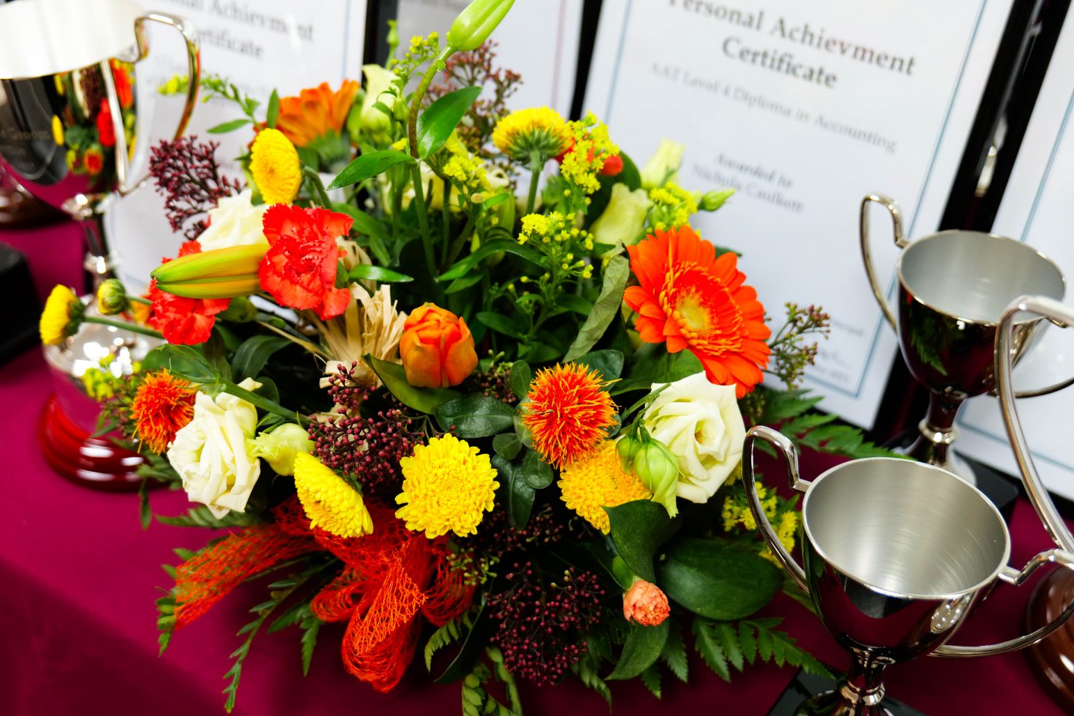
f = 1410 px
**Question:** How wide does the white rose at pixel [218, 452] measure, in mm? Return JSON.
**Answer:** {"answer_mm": 48}

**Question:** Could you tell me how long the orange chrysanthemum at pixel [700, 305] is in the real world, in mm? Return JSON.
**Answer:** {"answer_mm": 90}

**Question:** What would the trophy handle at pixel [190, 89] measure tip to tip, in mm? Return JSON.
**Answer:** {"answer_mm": 119}

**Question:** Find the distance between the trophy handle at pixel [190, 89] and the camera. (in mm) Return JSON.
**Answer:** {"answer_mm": 914}

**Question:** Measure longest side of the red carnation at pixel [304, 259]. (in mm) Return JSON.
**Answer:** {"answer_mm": 58}

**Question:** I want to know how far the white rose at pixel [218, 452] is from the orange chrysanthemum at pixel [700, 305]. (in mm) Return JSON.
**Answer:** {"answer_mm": 258}

